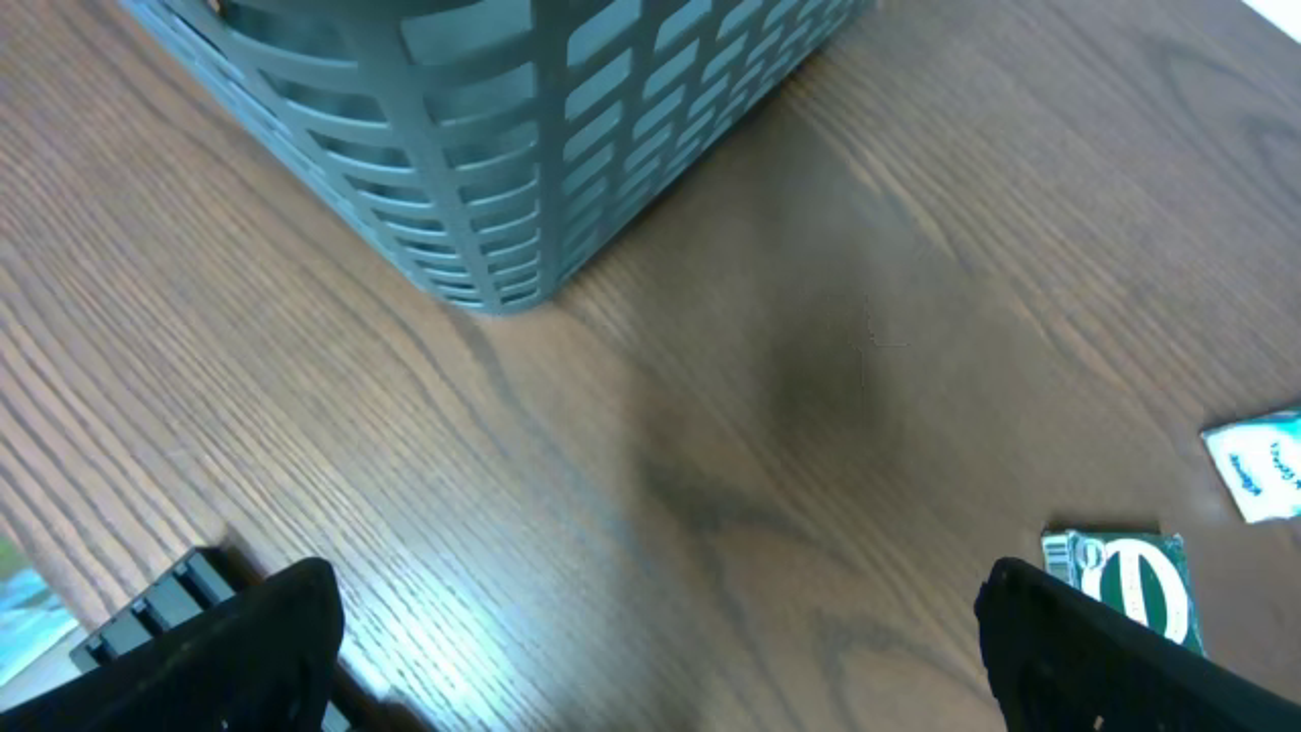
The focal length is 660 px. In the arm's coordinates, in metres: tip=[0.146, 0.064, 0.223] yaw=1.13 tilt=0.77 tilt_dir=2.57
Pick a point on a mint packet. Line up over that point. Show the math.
Mint packet: at (1253, 446)
Spot straight below the gripper: (587, 583)
Gap right in the picture ≈ 0.358 m
Gap up in the picture ≈ 0.075 m
Picture right, in the arm's axes = (cos(yaw), sin(yaw)) = (cos(1.13), sin(1.13)) = (0.427, 0.904)
Picture up, in the arm's axes = (-sin(yaw), cos(yaw)) = (-0.904, 0.427)
Move = gap right · picture right + gap up · picture up = 0.358 · (0.427, 0.904) + 0.075 · (-0.904, 0.427) = (0.085, 0.356) m
New position = tip + move = (0.146, 0.064) + (0.085, 0.356) = (0.231, 0.420) m
Distance to move = √(0.085² + 0.356²) = 0.366 m
Lined up to begin with (within 0.02 m)? 0.366 ≥ 0.02, so no
